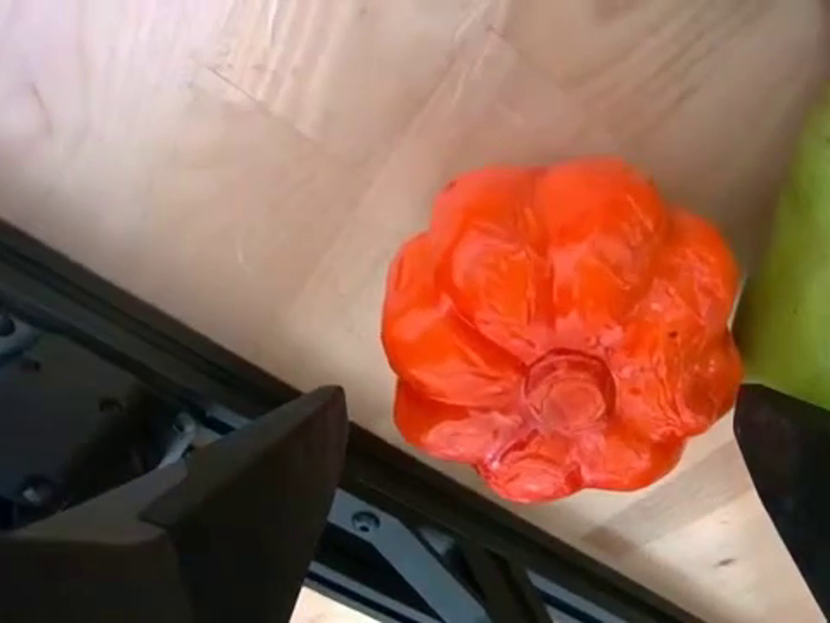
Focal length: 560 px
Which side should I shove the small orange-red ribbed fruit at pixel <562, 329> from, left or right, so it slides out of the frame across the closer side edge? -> Left
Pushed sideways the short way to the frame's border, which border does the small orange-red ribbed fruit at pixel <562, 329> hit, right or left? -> Right
